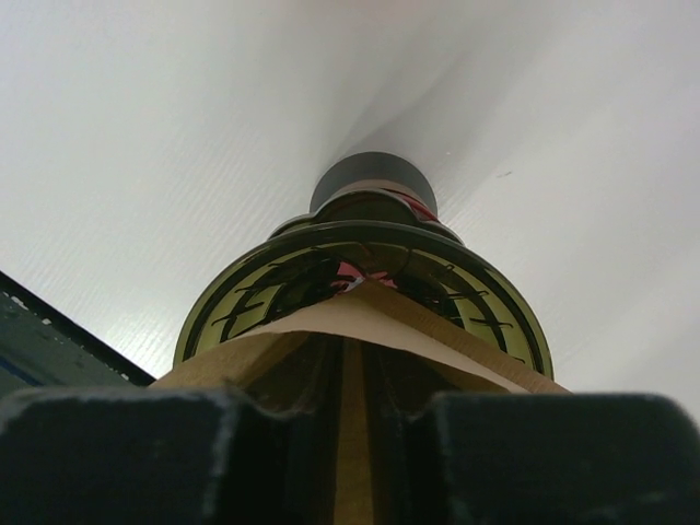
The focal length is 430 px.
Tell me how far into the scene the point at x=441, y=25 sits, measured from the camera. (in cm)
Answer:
27.1 cm.
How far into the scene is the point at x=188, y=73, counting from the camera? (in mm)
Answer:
284 mm.
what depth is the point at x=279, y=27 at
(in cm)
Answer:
27.4 cm.
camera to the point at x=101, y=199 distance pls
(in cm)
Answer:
31.4 cm.
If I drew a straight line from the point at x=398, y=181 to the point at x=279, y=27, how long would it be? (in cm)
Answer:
12.6 cm.
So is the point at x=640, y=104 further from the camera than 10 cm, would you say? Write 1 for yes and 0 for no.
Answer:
1
